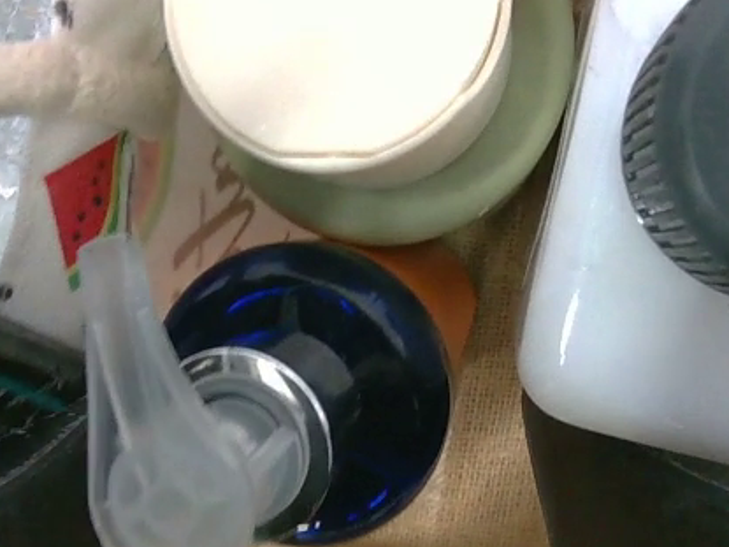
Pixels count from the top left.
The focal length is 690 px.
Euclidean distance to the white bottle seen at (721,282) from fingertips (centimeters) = 9.1
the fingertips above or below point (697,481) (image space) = above
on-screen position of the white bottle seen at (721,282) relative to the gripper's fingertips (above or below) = above
